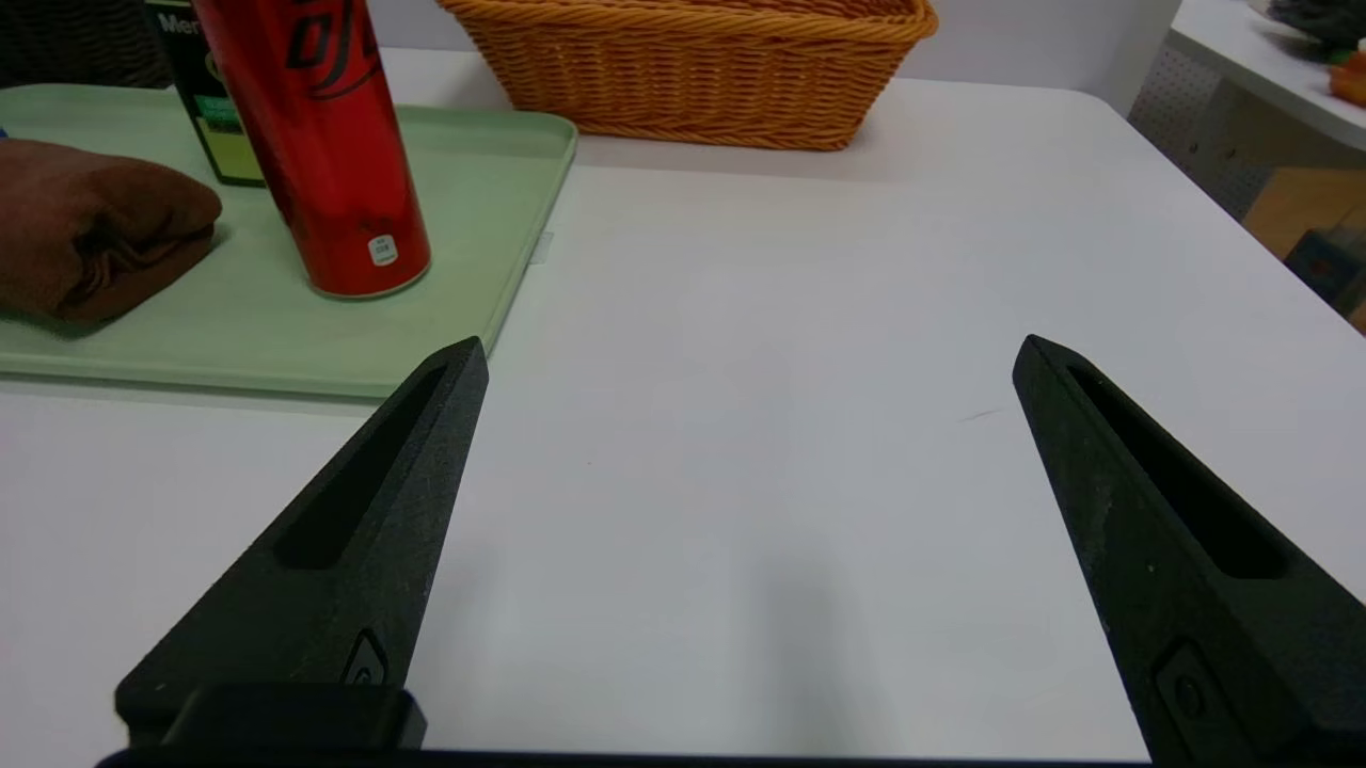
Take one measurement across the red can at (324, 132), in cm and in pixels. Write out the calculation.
Physical size ≈ 5.5 cm
Edge pixels: (258, 159), (392, 105)
Apparent size = sqrt((392 - 258)^2 + (159 - 105)^2) = 144 px
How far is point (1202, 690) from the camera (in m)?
0.07
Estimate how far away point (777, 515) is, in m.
0.23
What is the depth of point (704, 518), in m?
0.23
